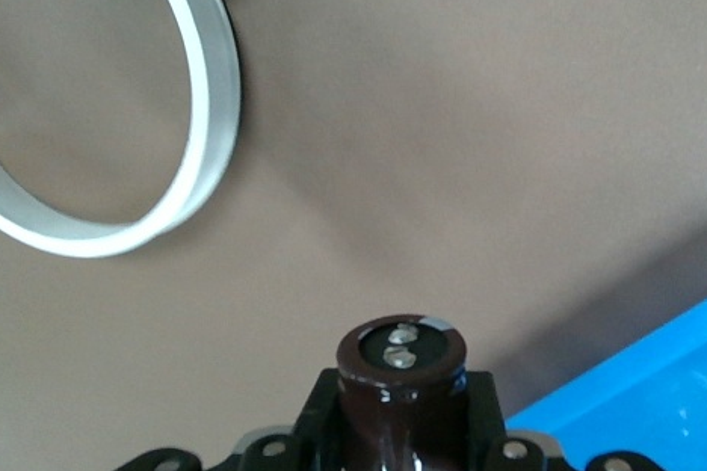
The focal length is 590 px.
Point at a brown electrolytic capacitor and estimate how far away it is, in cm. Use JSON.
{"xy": [402, 361], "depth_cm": 13.3}
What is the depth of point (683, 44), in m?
0.214
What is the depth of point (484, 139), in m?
0.239
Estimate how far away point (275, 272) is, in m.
0.277
